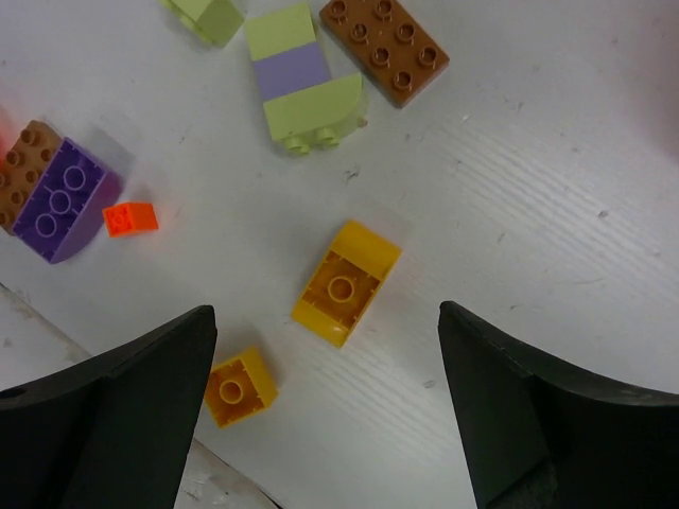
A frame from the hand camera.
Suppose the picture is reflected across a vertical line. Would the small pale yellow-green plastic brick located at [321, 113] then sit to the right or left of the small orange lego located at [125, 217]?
left

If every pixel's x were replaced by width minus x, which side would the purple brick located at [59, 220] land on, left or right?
right

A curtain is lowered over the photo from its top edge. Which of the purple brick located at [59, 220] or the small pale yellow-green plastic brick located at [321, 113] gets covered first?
the small pale yellow-green plastic brick

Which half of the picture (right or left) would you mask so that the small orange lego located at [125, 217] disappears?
left

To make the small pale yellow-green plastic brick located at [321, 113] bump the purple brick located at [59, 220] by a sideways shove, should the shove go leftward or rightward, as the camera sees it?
leftward

